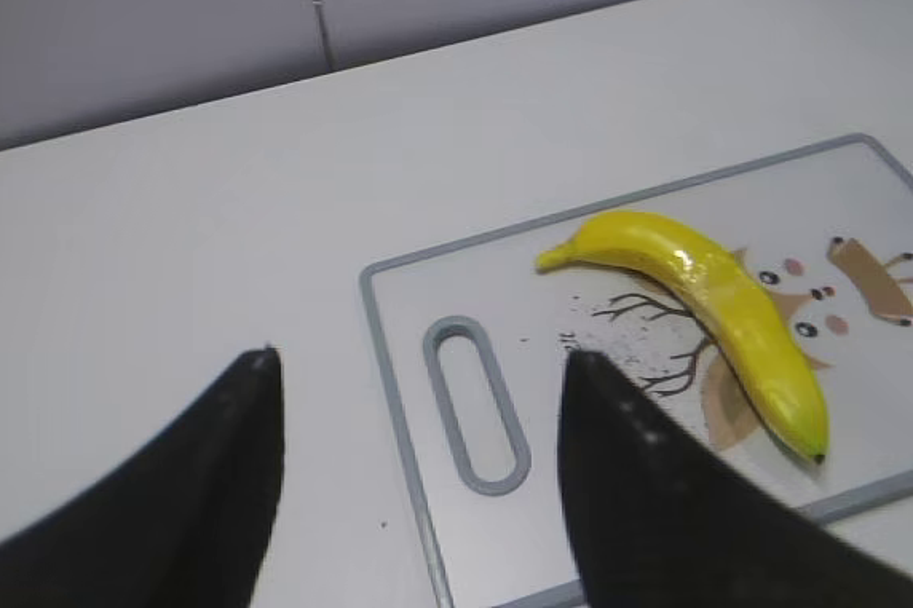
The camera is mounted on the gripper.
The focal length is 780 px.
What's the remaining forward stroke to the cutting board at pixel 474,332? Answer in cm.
31.8 cm
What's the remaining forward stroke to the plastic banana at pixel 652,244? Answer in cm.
33.1 cm
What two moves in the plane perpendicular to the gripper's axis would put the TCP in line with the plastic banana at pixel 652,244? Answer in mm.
right 143 mm, then down 117 mm
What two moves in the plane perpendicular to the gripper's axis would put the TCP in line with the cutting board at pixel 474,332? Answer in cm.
right 3.7 cm, then down 17.0 cm
